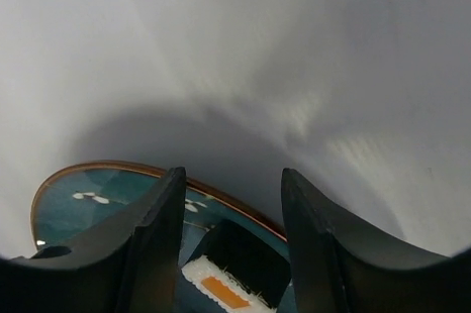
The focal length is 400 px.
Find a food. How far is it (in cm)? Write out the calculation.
Pixel: (234, 268)
Edges: (199, 244), (279, 301)
Apparent span = sqrt((279 - 199)^2 + (301 - 244)^2) = 98 px
Actual span: about 4.2 cm
Distance from the camera = focal length * actual span / apparent span = 400 * 4.2 / 98 = 17.1 cm
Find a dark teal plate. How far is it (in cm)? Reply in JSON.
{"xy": [79, 195], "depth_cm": 21.3}
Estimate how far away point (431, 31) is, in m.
0.12
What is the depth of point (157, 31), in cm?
15.7
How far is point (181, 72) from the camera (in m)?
0.16
